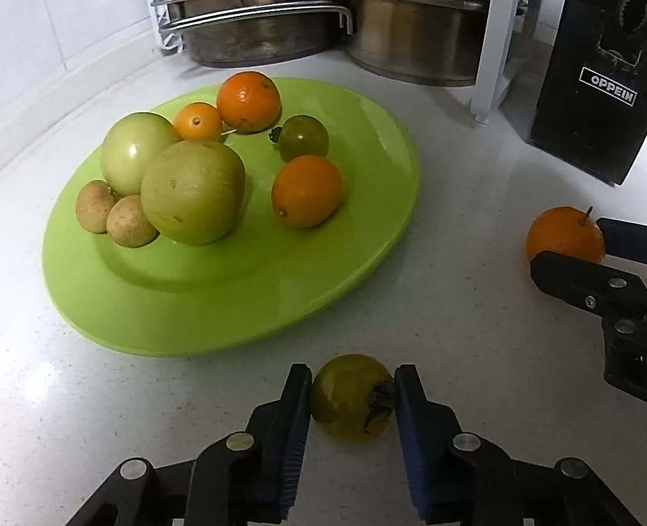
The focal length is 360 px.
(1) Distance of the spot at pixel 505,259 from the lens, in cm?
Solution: About 16 centimeters.
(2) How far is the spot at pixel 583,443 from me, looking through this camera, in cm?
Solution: About 10 centimeters.
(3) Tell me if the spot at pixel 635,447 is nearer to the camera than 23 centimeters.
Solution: Yep.
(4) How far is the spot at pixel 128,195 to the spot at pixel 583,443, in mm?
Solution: About 250 millimeters.
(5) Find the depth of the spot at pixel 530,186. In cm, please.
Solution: About 20 centimeters.
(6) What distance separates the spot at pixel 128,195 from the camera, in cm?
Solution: About 18 centimeters.
